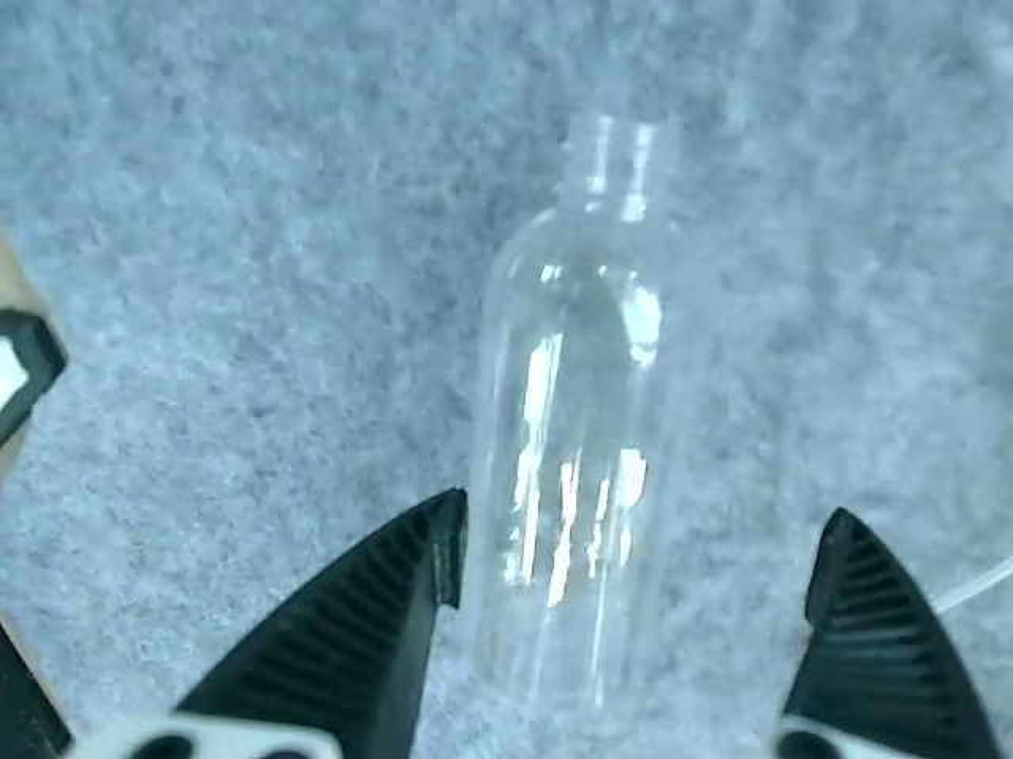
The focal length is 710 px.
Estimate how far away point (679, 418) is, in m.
0.159
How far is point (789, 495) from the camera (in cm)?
16.6
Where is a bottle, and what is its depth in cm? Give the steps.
Pixel: (589, 356)
Edge pixels: (477, 405), (684, 421)
Span in pixels = sqrt((684 - 477)**2 + (421 - 405)**2) = 208 px
True span ~ 4.6 cm
Depth = focal length * true span / span in pixels = 710 * 4.6 / 208 = 15.7 cm
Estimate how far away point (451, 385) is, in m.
0.156
